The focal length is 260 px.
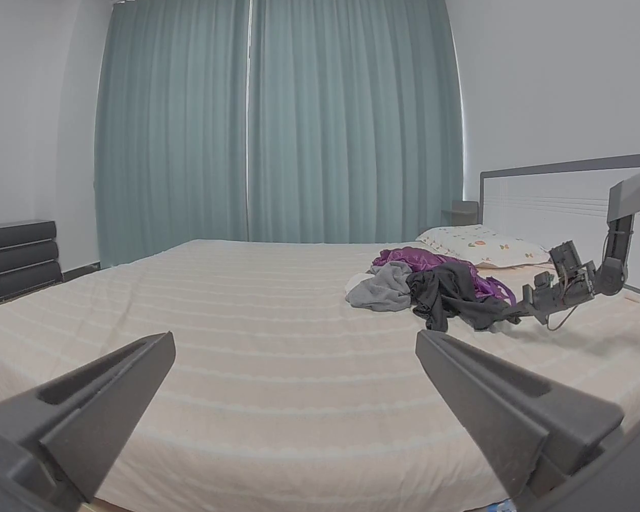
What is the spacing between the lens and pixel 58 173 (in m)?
1.550

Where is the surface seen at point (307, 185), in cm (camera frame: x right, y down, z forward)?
(-9.2, -51.9, 190.6)

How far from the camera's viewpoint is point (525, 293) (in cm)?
48.6

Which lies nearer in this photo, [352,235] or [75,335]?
[75,335]

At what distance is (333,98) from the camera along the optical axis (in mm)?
1739

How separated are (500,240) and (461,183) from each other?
3.195 ft

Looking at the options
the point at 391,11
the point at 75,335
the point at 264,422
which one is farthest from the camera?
the point at 391,11

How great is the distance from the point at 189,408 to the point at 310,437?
190 millimetres

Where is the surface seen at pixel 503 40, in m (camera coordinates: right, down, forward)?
(1.116, -1.177, 1.034)

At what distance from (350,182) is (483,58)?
1.291 meters

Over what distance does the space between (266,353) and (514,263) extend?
106.9 centimetres

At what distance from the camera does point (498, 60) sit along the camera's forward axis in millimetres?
1151

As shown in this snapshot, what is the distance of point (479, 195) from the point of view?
65.48 inches

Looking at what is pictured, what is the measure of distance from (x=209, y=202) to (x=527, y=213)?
2.112 metres

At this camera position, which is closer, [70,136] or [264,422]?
[264,422]

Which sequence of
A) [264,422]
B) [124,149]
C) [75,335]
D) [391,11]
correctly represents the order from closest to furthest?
[264,422]
[75,335]
[391,11]
[124,149]

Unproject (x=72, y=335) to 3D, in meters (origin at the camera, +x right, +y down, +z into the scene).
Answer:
(-0.567, 0.216, 0.461)

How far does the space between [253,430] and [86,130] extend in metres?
2.863

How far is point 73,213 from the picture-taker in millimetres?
1772

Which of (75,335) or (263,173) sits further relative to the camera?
(263,173)

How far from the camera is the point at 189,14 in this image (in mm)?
1558

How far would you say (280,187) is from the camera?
1914 mm

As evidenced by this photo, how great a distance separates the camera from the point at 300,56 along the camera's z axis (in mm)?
1662
